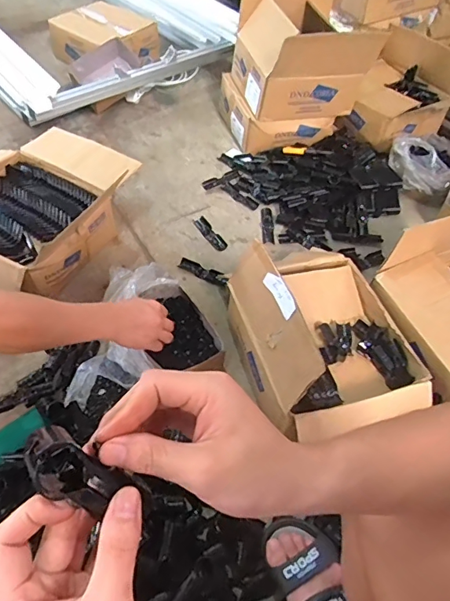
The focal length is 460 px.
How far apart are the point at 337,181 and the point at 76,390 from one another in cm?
87.8

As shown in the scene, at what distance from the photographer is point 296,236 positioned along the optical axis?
47.92 inches

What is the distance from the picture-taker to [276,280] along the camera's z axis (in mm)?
817

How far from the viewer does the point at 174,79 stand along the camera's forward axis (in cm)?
162.4

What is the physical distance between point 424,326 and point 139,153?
3.143 feet

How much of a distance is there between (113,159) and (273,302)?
0.60m

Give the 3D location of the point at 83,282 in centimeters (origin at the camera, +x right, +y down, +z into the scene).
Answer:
(-35.3, -4.5, 113.6)

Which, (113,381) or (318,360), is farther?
(113,381)

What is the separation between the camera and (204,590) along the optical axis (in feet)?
2.35

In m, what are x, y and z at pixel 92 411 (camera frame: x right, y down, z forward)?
(-0.256, 0.212, 0.896)

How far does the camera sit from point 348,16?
148.9cm

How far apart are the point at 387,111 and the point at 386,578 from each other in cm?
140.4

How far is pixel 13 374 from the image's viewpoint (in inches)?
36.86

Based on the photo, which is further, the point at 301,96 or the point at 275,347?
the point at 301,96

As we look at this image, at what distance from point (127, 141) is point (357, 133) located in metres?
0.74

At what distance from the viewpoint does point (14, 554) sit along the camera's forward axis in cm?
26.9

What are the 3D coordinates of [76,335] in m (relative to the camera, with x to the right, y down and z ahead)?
(-0.229, 0.052, 0.707)

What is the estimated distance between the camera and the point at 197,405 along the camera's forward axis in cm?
29.1

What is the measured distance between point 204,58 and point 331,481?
1734 mm

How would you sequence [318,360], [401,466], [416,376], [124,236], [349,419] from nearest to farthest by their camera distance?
1. [401,466]
2. [318,360]
3. [349,419]
4. [416,376]
5. [124,236]

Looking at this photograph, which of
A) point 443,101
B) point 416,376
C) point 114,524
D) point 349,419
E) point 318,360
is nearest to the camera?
point 114,524

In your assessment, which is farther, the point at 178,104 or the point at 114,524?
the point at 178,104

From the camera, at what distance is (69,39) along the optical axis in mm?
1530
